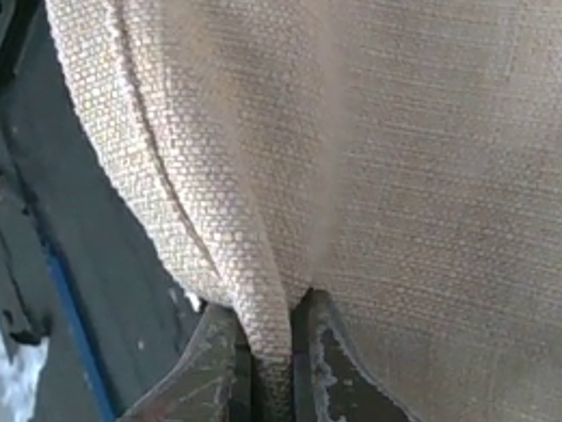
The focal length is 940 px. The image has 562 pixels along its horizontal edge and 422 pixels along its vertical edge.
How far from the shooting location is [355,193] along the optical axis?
0.167 meters

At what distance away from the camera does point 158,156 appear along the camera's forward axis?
124 mm

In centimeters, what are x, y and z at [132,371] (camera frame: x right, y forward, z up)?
(-4.4, 28.2, -4.8)

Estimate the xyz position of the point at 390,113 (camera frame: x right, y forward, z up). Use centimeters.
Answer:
(2.0, 16.8, 1.8)

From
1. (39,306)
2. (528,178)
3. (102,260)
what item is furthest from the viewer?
(39,306)

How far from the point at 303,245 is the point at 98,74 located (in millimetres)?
43

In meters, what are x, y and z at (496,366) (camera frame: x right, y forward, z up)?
(0.038, 0.163, -0.027)

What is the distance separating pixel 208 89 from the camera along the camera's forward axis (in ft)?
0.420

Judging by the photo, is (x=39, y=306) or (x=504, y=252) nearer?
(x=504, y=252)

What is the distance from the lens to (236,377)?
106mm

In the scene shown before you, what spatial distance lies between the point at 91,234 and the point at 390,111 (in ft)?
0.516

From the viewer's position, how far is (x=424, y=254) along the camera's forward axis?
0.166m

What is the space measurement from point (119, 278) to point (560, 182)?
165 millimetres

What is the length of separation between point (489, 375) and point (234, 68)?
0.072 meters

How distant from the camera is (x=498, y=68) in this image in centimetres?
16.2

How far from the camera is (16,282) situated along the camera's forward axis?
33.8 centimetres

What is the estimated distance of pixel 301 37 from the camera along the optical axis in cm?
14.1

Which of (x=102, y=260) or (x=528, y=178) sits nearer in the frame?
(x=528, y=178)

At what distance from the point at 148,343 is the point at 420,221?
5.19 inches

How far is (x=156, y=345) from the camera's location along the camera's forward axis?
271 mm

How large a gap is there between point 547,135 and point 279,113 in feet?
0.158

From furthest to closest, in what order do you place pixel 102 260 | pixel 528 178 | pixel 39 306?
1. pixel 39 306
2. pixel 102 260
3. pixel 528 178

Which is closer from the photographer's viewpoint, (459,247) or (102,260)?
(459,247)
